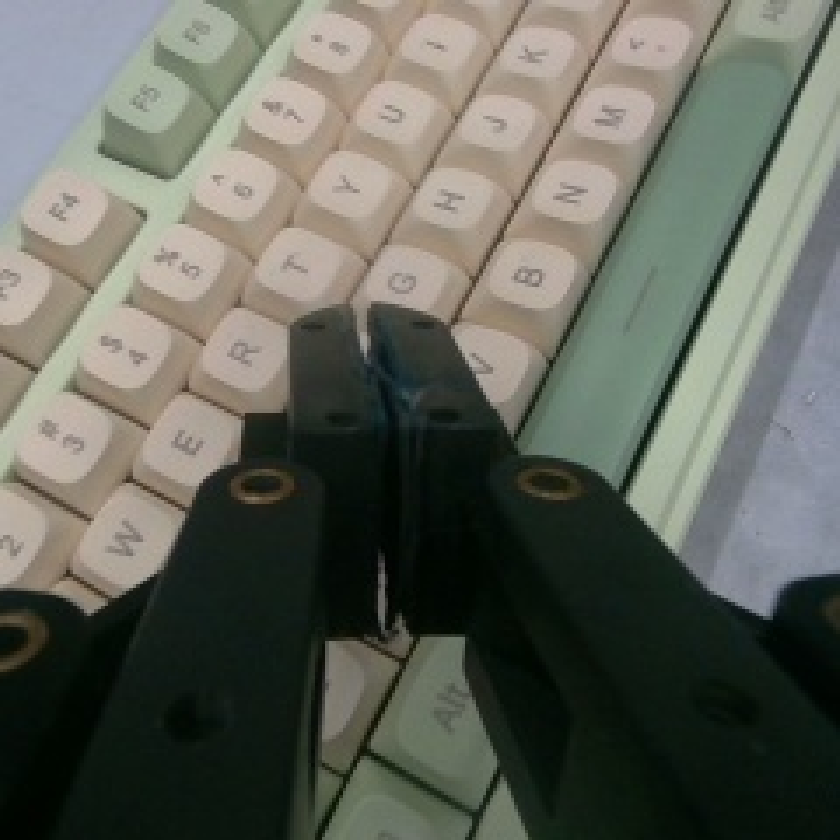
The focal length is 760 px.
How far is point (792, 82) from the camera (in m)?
0.14
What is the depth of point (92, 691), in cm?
6.1
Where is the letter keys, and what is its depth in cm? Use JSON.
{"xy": [309, 264], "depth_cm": 13.7}
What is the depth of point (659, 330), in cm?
12.3
